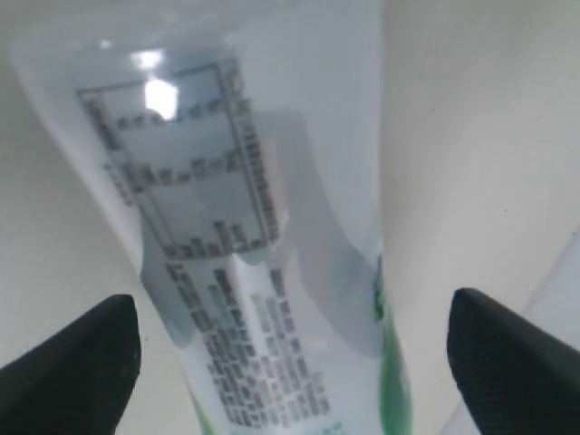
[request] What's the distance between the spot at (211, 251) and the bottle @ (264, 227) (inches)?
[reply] approx 0.4 inches
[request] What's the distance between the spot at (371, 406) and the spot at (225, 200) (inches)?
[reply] approx 2.7 inches
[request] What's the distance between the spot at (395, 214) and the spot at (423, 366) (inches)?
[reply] approx 4.1 inches
